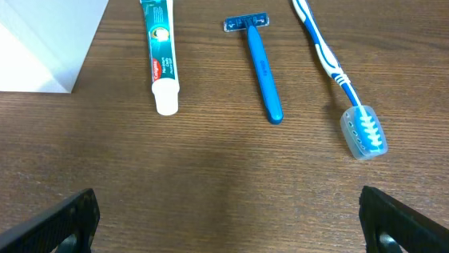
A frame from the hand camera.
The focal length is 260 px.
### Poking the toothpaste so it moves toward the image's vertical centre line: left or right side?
Left.

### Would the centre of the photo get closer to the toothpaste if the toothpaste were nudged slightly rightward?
Yes.

